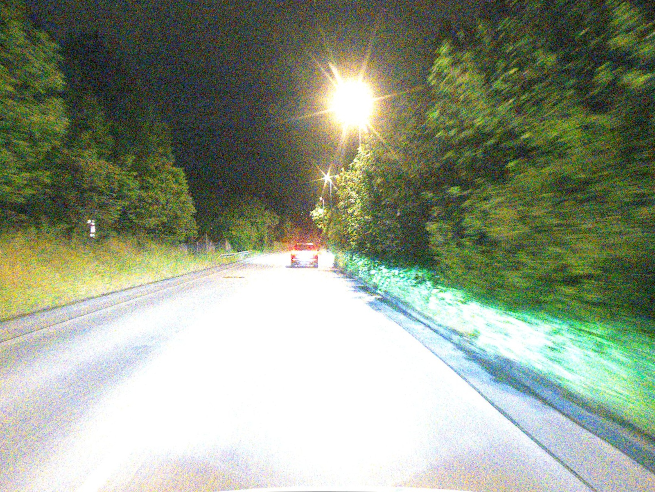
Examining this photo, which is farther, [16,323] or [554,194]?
[16,323]

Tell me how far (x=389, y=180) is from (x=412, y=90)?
2.54 metres

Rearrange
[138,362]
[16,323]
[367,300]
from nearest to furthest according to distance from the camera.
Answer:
[138,362] < [16,323] < [367,300]

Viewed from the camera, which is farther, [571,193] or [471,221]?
[471,221]

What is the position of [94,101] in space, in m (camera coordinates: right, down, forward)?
(-8.49, -5.01, 23.99)

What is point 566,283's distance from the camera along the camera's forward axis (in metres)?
6.48

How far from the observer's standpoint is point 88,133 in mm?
21494

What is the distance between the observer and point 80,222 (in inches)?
822

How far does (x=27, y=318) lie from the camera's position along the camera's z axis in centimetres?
1251

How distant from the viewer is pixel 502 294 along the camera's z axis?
741cm

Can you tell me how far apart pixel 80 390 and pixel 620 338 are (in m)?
5.50

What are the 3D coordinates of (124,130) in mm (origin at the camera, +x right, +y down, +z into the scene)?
(-8336, -4518, 27053)

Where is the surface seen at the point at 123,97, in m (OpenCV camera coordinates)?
(-8.50, -5.90, 27.49)

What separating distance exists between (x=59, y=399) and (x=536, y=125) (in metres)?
6.66

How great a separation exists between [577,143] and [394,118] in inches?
384

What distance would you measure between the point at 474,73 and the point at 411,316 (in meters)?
6.03

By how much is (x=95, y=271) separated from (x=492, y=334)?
1548cm

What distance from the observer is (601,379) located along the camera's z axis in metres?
5.77

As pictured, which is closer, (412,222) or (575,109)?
(575,109)

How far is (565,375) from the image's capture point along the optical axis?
6.19m

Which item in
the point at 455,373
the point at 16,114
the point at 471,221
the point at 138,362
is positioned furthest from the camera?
the point at 16,114

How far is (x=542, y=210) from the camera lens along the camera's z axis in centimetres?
694

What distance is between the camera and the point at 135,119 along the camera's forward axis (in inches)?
1086
